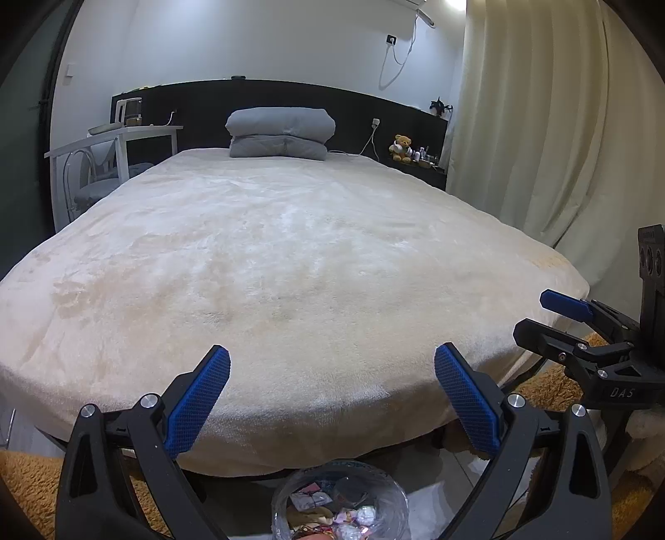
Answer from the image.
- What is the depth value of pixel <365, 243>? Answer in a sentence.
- Along the camera's viewing axis, pixel <365, 243> is 41.1 cm out.
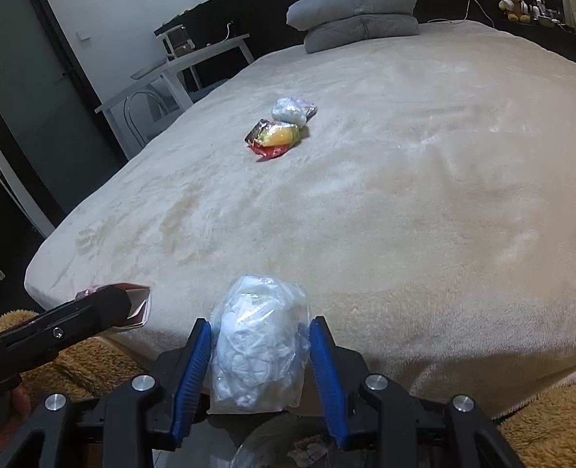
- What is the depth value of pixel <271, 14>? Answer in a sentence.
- Along the camera's viewing axis, pixel <271, 14> is 162.2 cm out.
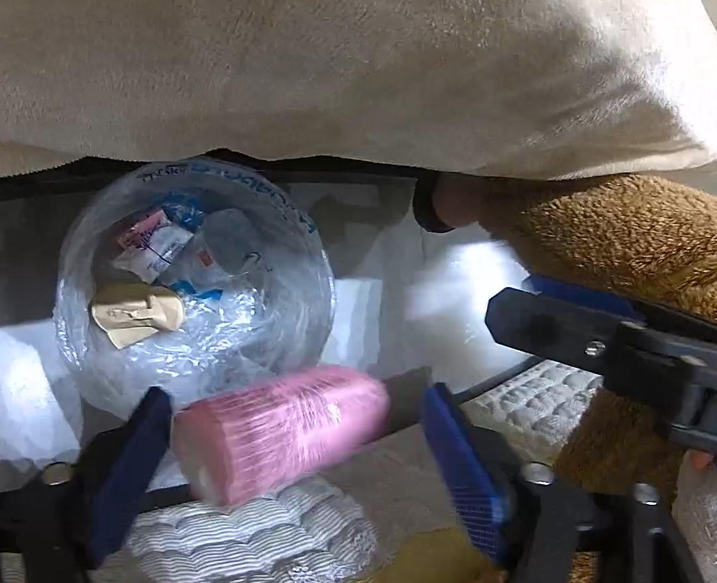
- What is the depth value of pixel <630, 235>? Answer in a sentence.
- Along the camera's viewing axis, pixel <630, 235> is 25.7 cm out.
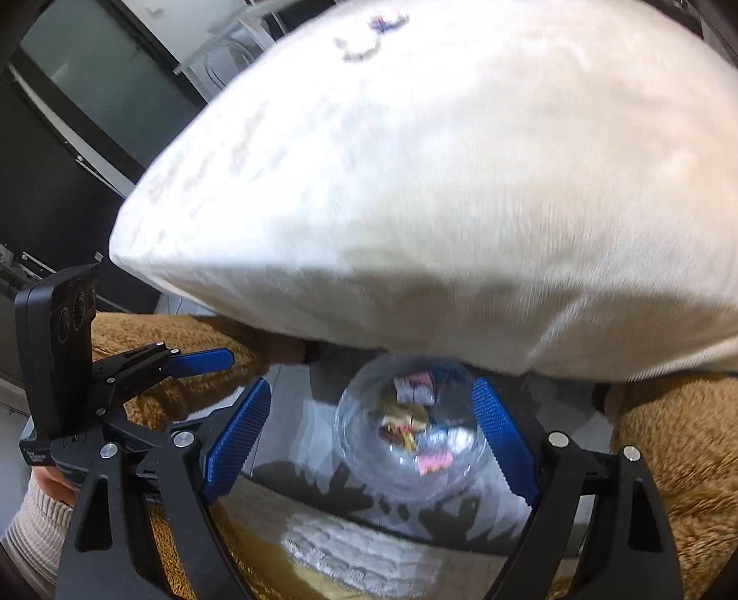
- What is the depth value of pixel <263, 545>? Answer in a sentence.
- Along the camera's viewing axis, pixel <263, 545> is 25.0 cm out.
